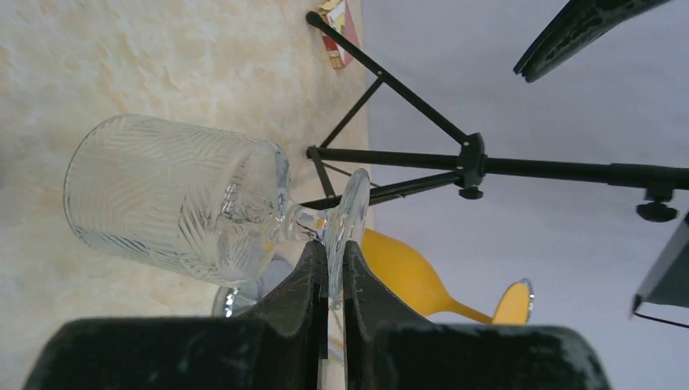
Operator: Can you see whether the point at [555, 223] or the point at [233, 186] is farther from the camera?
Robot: The more distant is the point at [555, 223].
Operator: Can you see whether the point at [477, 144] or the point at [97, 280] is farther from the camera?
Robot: The more distant is the point at [477, 144].
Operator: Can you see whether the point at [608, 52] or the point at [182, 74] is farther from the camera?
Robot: The more distant is the point at [608, 52].
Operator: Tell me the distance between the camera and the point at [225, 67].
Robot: I'd estimate 41.8cm.
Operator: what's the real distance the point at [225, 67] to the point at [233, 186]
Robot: Roughly 34.2cm in a straight line.
